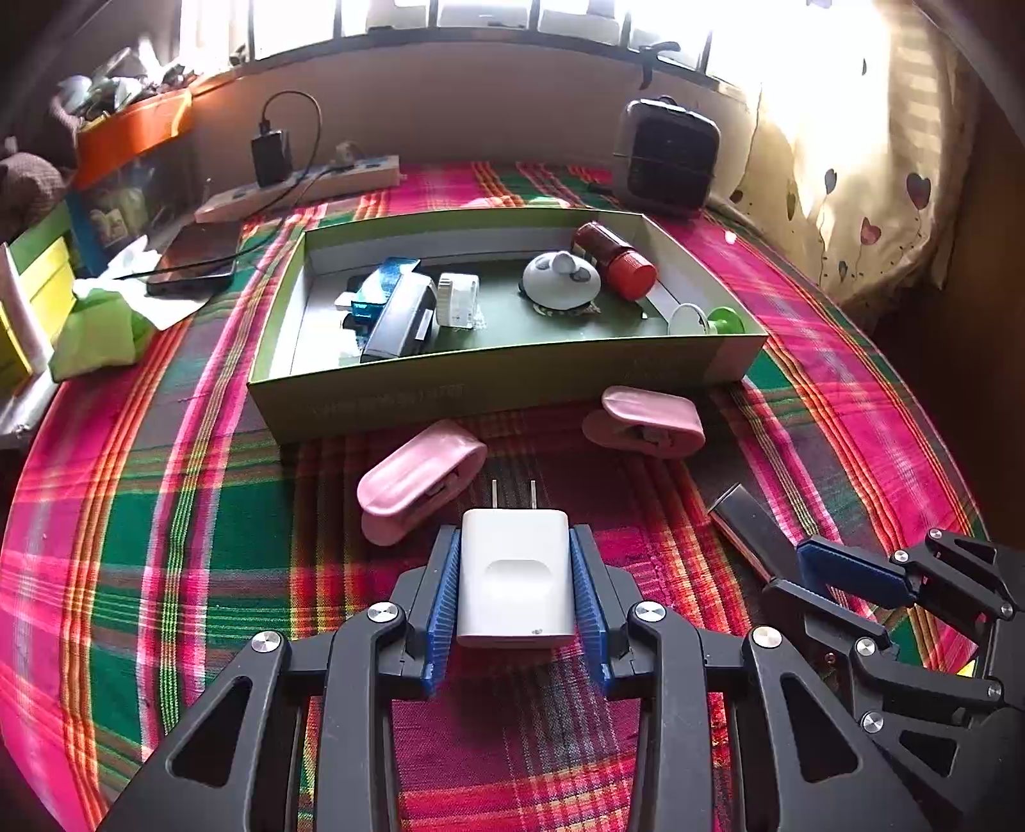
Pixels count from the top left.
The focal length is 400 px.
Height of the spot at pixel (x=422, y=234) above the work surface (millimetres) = 23
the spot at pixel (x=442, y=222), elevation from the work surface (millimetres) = 30
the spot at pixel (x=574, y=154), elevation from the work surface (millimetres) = 18
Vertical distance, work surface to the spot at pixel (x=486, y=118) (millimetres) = 65
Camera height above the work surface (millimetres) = 125
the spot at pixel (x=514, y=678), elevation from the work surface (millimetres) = 0
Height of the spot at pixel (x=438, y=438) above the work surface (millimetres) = 21
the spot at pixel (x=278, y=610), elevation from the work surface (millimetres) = 0
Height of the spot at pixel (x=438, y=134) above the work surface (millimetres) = 39
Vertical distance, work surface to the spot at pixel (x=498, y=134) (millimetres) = 40
